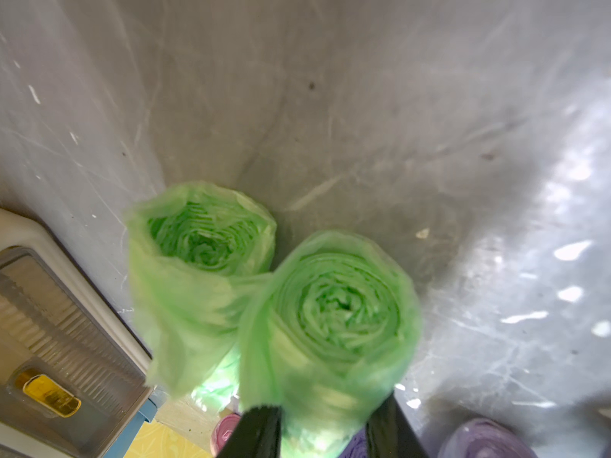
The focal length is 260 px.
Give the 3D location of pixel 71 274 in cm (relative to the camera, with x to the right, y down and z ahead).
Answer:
(-16.7, 3.1, 19.2)

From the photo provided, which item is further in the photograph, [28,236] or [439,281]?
[28,236]

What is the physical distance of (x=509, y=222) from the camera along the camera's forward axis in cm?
5.9

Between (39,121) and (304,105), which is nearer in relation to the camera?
(304,105)

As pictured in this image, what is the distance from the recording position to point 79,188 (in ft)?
0.442

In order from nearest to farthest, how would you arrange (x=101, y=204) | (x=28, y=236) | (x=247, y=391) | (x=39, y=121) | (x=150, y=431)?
(x=247, y=391) < (x=39, y=121) < (x=101, y=204) < (x=28, y=236) < (x=150, y=431)

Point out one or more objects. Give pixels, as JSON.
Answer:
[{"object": "green roll", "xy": [332, 318]}]

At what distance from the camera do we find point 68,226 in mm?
168

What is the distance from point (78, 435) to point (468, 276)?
30.0 cm

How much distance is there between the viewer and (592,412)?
3.15 inches

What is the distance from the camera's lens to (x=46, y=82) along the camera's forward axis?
99mm

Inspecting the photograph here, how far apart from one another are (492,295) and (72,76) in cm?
14.9

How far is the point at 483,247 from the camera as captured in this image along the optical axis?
64mm

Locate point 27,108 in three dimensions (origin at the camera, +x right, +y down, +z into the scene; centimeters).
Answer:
(-11.5, -4.7, 11.3)

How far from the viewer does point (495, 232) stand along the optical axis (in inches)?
2.41

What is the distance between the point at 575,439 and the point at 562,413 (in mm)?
16

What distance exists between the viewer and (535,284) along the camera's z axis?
0.064 metres

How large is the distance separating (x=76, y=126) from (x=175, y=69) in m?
0.064
